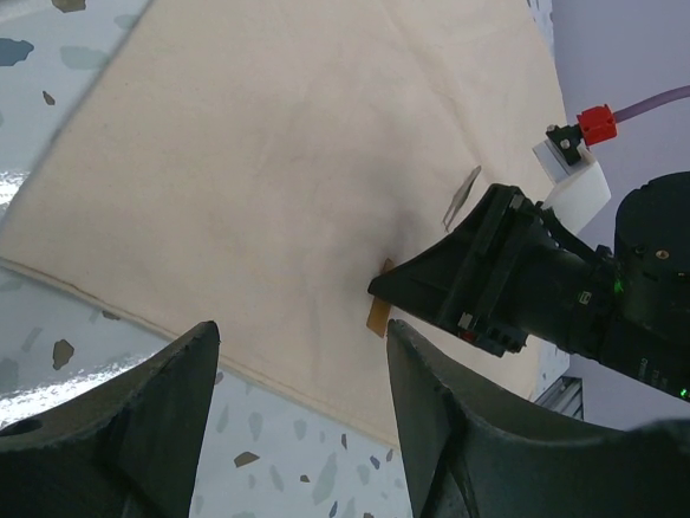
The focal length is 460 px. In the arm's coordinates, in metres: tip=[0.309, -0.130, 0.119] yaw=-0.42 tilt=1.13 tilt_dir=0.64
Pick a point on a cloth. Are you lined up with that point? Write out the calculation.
Cloth: pixel (280, 134)
Where the gripper would land, going straight down: (149, 309)
Offset right in the picture ≈ 0.081 m
Offset up in the picture ≈ 0.105 m
Picture right, in the arm's axes = (cos(yaw), sin(yaw)) = (cos(-0.42), sin(-0.42)) = (0.913, -0.408)
Picture up, in the arm's axes = (-sin(yaw), cos(yaw)) = (0.408, 0.913)
Move = offset right × picture right + offset up × picture up = 0.081 × (0.913, -0.408) + 0.105 × (0.408, 0.913) = (0.117, 0.063) m
Target = tip + move = (0.309, -0.130) + (0.117, 0.063) = (0.426, -0.067) m
Distance to move = √(0.117² + 0.063²) = 0.133 m
Lined up (within 0.02 m)? 0.133 ≥ 0.02, so no
